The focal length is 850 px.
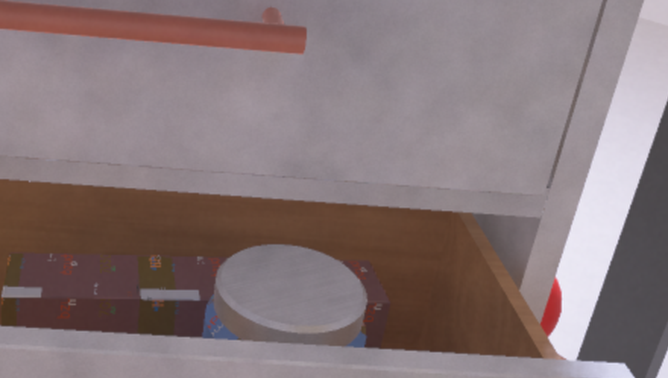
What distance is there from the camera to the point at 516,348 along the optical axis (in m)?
0.41

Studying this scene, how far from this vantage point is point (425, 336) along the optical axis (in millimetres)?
538

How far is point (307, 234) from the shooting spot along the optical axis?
502 mm

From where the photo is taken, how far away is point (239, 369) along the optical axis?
305 mm

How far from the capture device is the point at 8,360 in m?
0.29

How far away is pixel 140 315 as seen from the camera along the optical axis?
0.42 m
